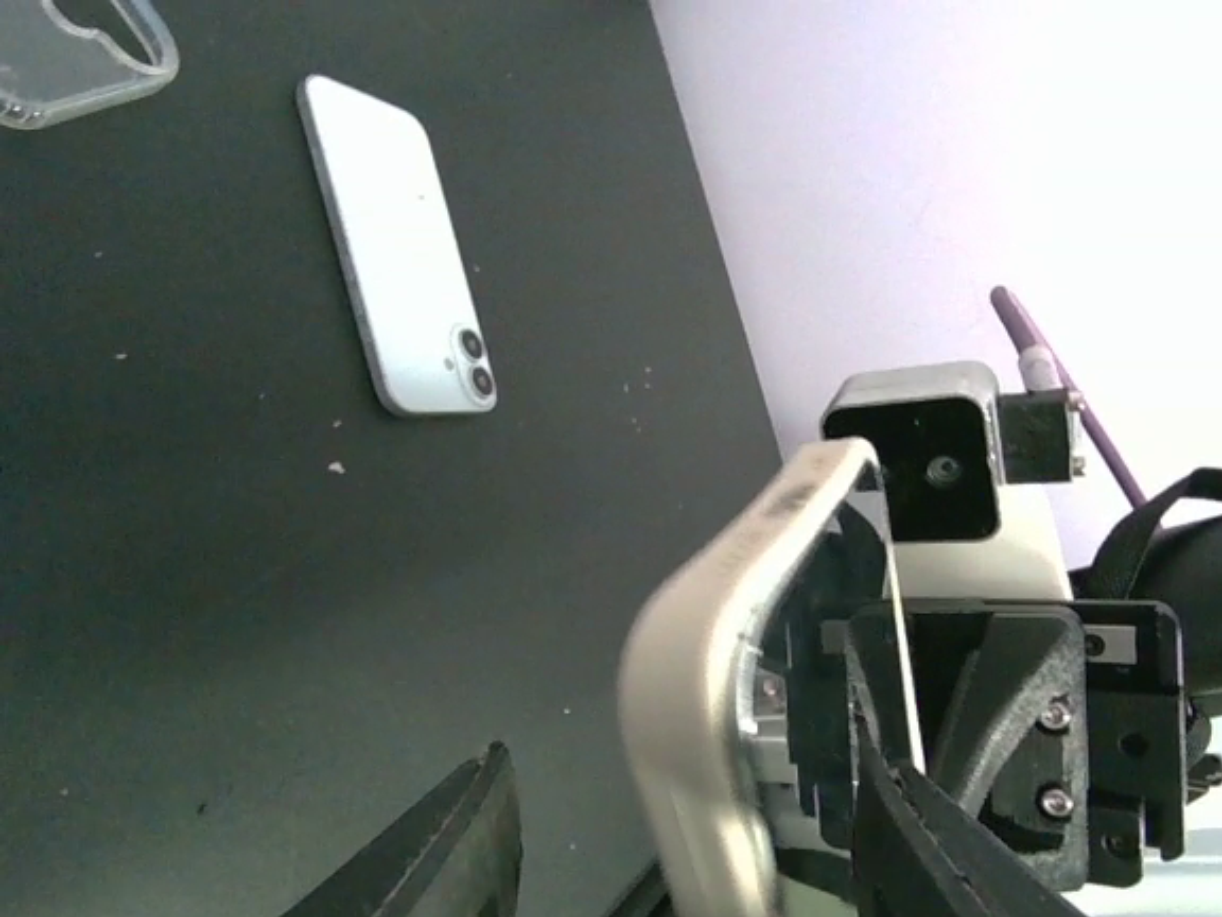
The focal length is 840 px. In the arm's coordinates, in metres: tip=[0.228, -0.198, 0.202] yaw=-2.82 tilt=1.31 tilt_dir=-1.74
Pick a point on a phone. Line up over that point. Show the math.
Phone: at (408, 285)
Spot straight below the gripper: (687, 803)
Gap right in the picture ≈ 0.068 m (measured in the arm's xy plane; from this camera angle, the point appears left of the landing spot)
Gap up in the picture ≈ 0.254 m
Picture right, in the arm's axes = (cos(yaw), sin(yaw)) = (cos(-2.82), sin(-2.82)) = (-0.949, -0.316)
Picture up, in the arm's axes = (-sin(yaw), cos(yaw)) = (0.316, -0.949)
Move = gap right · picture right + gap up · picture up = 0.068 · (-0.949, -0.316) + 0.254 · (0.316, -0.949) = (0.016, -0.263) m
Goal = tip + move = (0.228, -0.198) + (0.016, -0.263) = (0.244, -0.461) m
Length of the move = √(0.016² + (-0.263)²) = 0.263 m
Lined up before the move (within 0.02 m)? 0.263 ≥ 0.02, so no
